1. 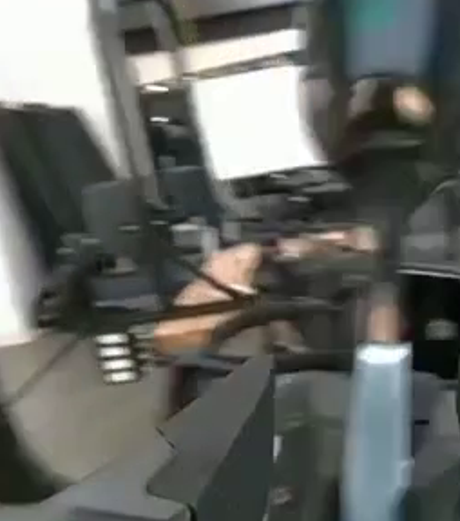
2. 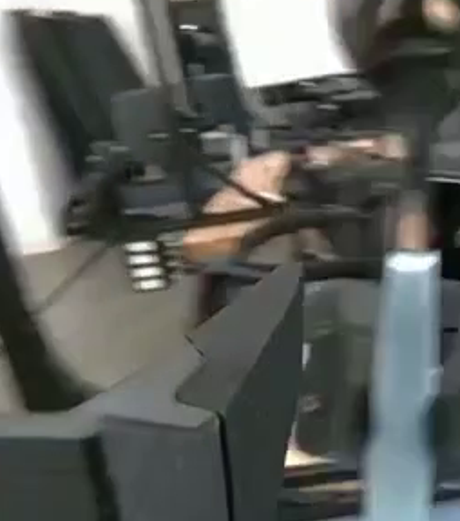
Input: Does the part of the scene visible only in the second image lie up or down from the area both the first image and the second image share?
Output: down
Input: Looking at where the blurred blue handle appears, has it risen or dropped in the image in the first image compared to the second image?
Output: dropped
